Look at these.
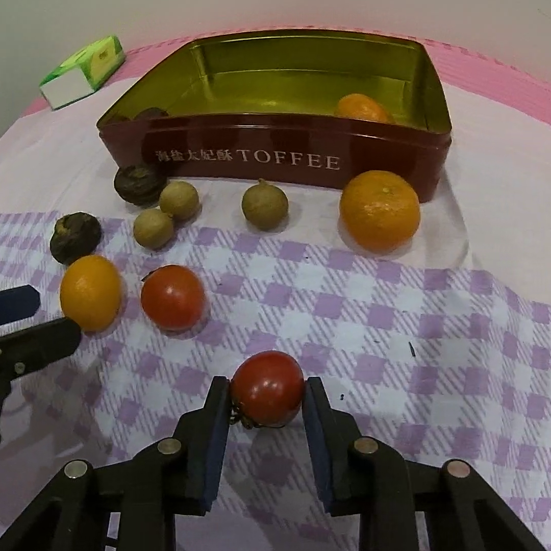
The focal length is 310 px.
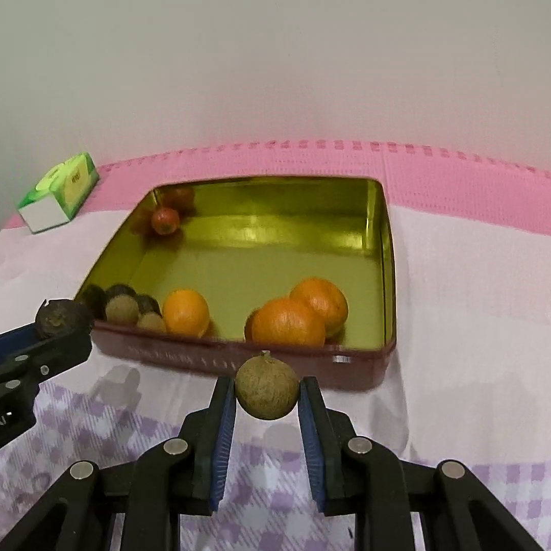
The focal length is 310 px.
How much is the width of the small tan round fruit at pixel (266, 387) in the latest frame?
0.025 meters
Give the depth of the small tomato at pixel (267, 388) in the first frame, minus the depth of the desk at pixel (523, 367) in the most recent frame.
-0.064 meters
